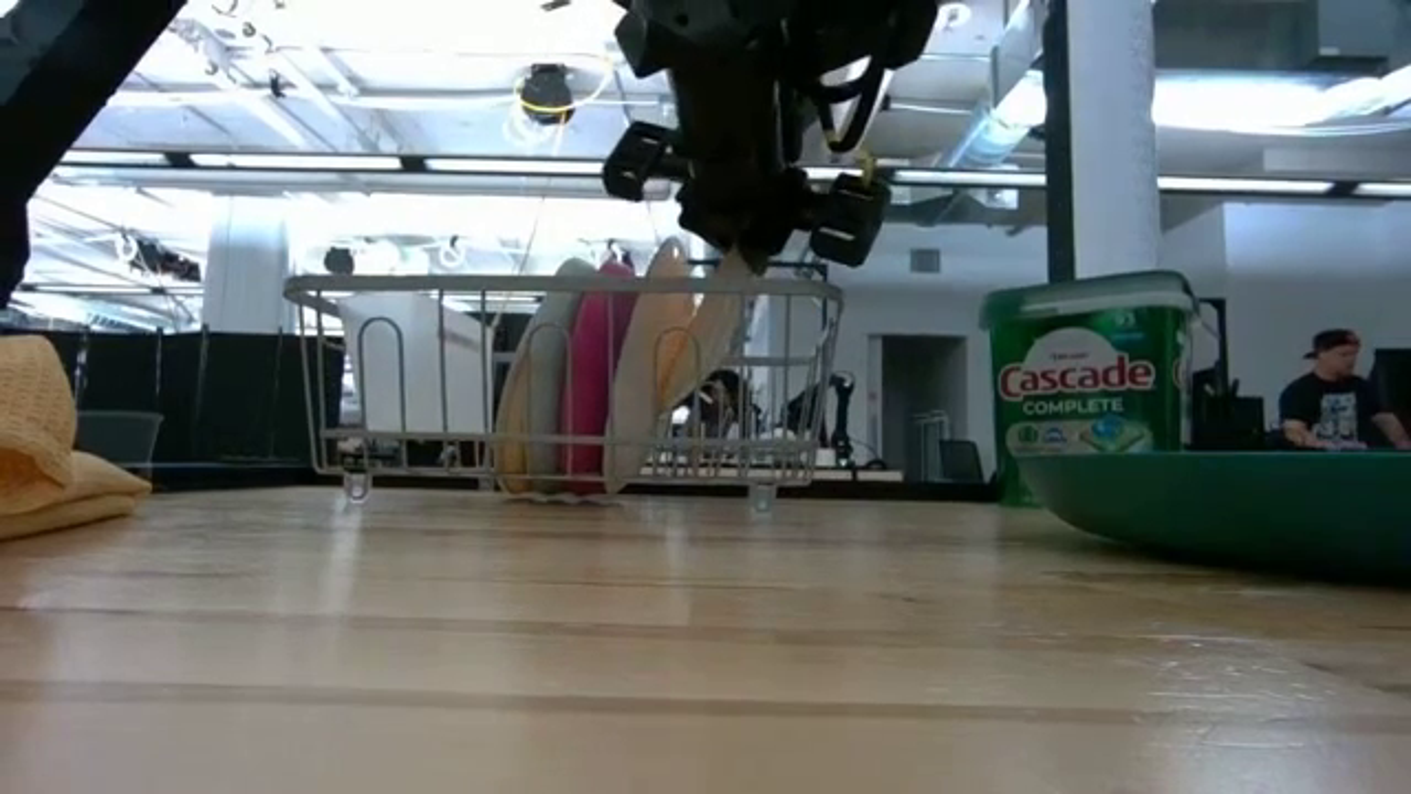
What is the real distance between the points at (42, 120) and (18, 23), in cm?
4.6
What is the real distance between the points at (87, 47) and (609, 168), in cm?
27.8
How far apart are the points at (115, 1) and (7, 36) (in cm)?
5.3
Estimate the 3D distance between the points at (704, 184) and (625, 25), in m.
0.10
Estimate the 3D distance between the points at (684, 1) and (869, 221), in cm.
15.3
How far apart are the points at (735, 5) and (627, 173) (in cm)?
13.8
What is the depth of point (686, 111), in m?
0.38
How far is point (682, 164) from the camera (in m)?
0.46
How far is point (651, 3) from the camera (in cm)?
33.6
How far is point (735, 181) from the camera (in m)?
0.41
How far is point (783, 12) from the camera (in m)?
0.34
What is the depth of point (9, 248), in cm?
38.9
